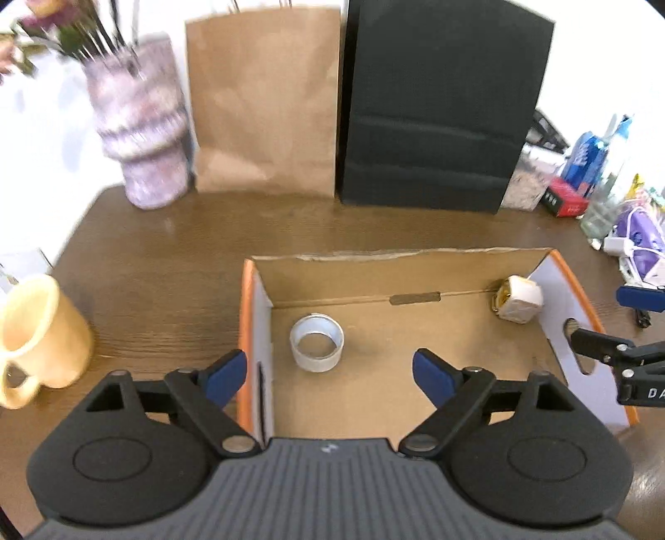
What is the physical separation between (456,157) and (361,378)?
30.7cm

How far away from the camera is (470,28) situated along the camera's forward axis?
0.24 metres

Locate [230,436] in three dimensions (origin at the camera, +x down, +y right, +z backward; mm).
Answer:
(37, -23, -62)

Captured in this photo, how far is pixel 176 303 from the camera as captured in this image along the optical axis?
299 millimetres

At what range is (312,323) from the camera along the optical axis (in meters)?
0.27

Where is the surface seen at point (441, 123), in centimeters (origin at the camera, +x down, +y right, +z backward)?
(-19.2, 13.7, -33.4)

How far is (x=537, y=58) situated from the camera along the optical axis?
0.25 meters

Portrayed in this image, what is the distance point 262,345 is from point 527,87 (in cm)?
42.9

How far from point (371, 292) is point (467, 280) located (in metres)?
0.11

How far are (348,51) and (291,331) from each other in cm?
31.7

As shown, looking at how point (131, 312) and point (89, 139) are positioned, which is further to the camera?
point (89, 139)

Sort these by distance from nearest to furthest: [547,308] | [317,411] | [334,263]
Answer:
[317,411], [334,263], [547,308]

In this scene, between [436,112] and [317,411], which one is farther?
[436,112]

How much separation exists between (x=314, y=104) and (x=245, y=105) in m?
0.09

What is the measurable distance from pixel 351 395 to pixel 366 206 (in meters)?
0.27

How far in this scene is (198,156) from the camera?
0.41 m

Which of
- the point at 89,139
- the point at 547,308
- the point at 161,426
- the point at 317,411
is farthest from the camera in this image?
the point at 89,139

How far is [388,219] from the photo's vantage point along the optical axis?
0.41m

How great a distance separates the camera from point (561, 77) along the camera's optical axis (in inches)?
13.53

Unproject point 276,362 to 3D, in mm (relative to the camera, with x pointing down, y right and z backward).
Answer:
(75, -48, -264)

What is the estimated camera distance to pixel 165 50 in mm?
260

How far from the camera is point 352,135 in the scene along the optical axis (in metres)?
0.35

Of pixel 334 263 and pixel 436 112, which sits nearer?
pixel 334 263
